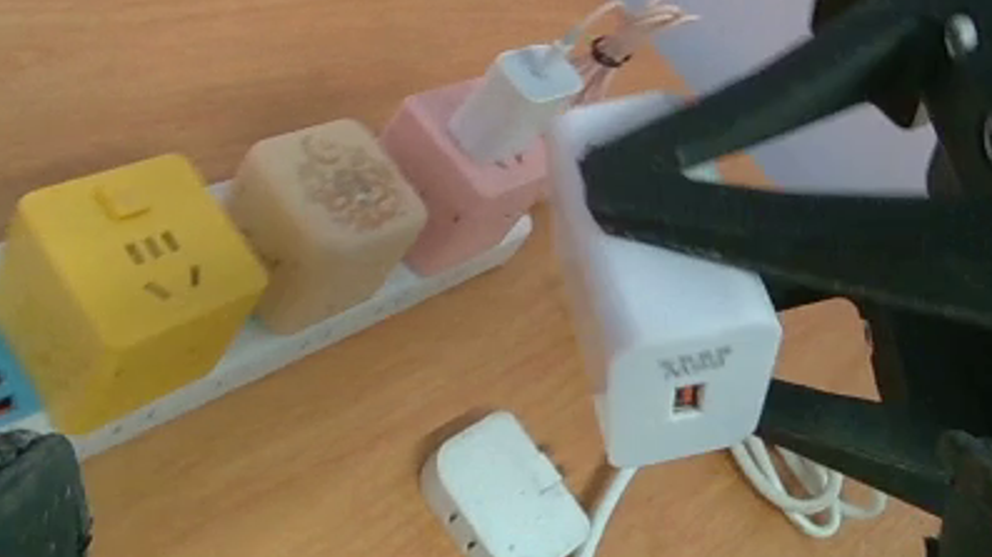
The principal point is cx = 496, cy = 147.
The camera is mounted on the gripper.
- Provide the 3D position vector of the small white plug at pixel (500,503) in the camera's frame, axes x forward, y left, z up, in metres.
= (0.394, -0.002, -0.143)
